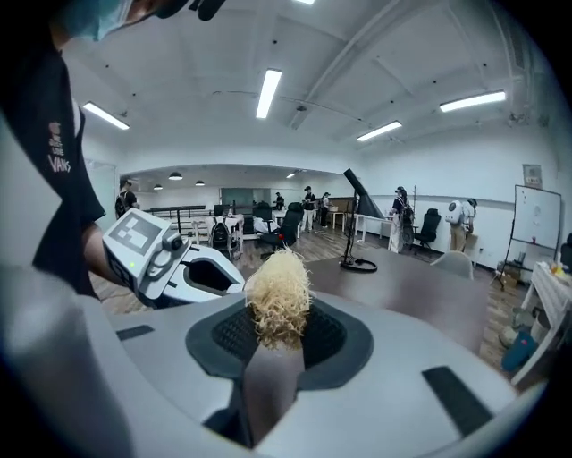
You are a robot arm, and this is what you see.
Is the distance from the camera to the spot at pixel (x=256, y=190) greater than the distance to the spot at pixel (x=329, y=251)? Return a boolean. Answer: True
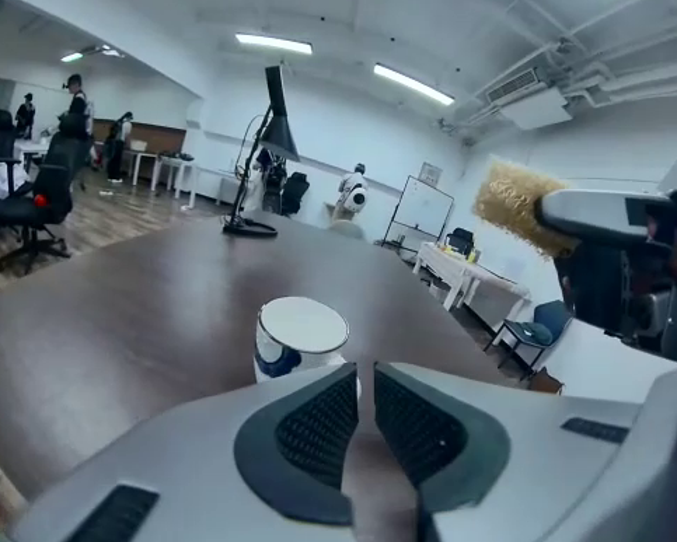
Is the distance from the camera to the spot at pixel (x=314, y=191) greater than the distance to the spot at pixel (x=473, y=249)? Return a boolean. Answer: True
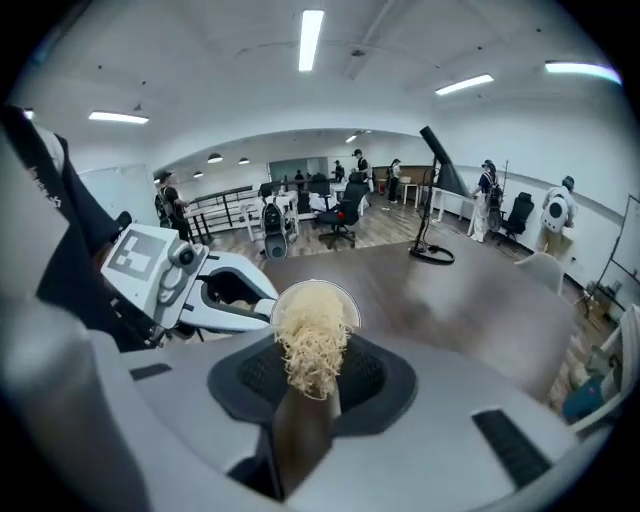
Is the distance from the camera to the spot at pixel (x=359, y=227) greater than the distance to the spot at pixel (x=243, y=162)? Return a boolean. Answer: False
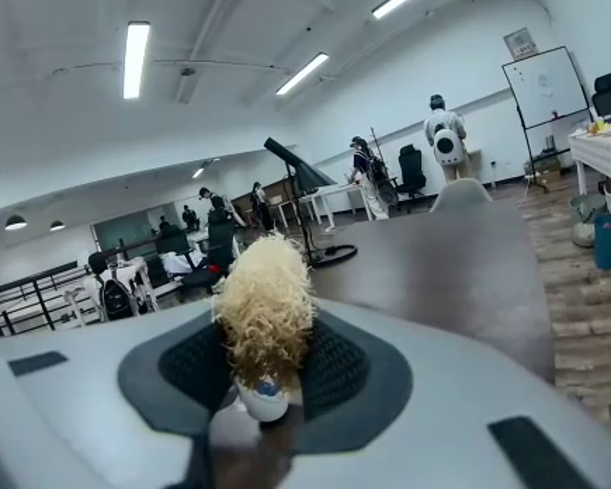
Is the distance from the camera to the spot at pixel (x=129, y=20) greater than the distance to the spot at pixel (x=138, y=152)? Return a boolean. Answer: False
